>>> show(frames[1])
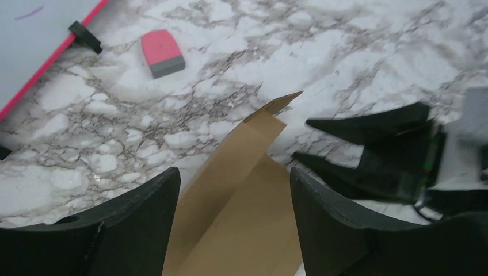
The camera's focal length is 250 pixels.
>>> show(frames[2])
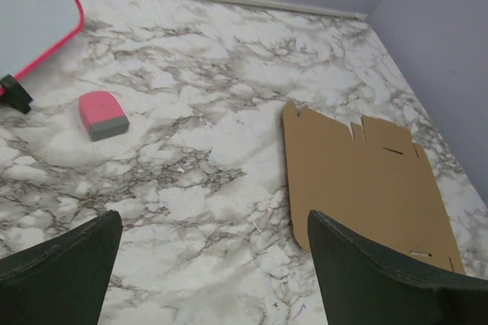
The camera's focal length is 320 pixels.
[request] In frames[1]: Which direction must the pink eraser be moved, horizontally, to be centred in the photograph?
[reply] Right
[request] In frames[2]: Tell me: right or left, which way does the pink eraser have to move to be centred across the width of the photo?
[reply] Right
